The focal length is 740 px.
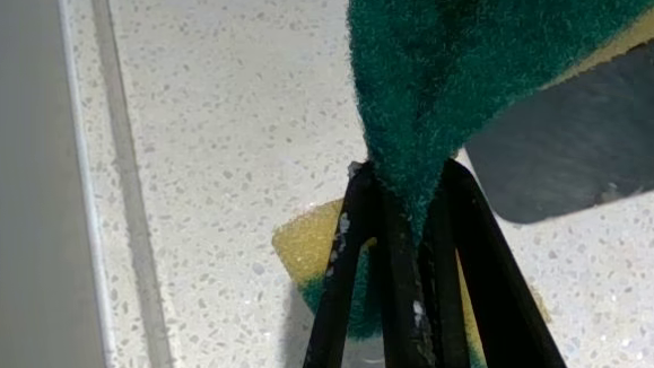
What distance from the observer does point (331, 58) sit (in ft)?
1.323

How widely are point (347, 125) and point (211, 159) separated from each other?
71 millimetres

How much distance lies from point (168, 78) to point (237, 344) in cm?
15.3

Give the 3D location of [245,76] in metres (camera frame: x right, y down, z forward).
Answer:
(-0.043, -0.057, 0.399)

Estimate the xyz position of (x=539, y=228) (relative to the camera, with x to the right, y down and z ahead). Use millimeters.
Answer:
(101, 21, 349)

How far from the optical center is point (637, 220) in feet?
1.138

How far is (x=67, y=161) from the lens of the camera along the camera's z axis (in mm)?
306

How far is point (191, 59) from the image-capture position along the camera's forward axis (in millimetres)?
405

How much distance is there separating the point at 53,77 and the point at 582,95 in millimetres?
478

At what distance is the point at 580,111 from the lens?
2.101 feet

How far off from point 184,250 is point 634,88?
471 millimetres

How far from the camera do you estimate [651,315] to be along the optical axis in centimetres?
32.3

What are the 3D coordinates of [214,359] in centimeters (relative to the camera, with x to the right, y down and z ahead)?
(-5.0, 7.8, 32.5)

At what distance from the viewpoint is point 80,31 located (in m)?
0.359

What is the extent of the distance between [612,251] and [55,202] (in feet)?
0.798

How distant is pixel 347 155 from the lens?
37.4 cm

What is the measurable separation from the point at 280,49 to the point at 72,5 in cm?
10.8

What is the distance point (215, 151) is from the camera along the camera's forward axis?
0.377 metres
